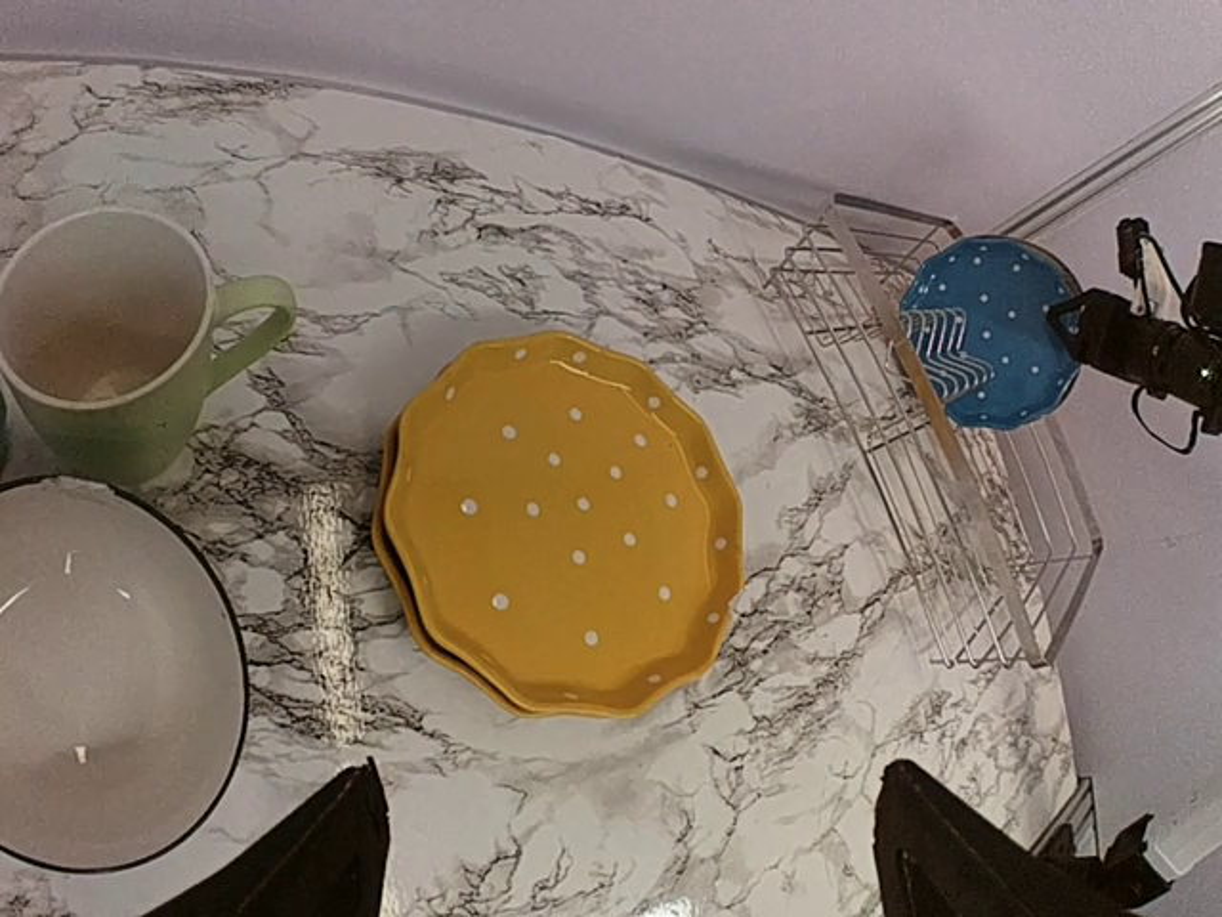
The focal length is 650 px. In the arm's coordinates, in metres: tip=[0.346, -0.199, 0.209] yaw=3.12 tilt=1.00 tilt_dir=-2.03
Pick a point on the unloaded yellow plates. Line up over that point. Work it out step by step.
Unloaded yellow plates: at (552, 518)
Spot straight below the gripper: (374, 760)
Offset right in the image: about 0.070 m
Offset up in the image: about 0.119 m
Image right, in the arm's axes = (cos(yaw), sin(yaw)) = (cos(3.12), sin(3.12)) = (-1.000, 0.022)
Image up, in the arm's axes = (-sin(yaw), cos(yaw)) = (-0.022, -1.000)
Move = offset right * image right + offset up * image up = 0.070 * (-1.000, 0.022) + 0.119 * (-0.022, -1.000) = (-0.073, -0.117) m
Goal = tip + move = (0.346, -0.199) + (-0.073, -0.117) = (0.273, -0.316) m
Distance to move = sqrt((-0.073)^2 + (-0.117)^2) = 0.138 m
Lined up before the move (within 0.02 m)? 0.138 >= 0.02, so no
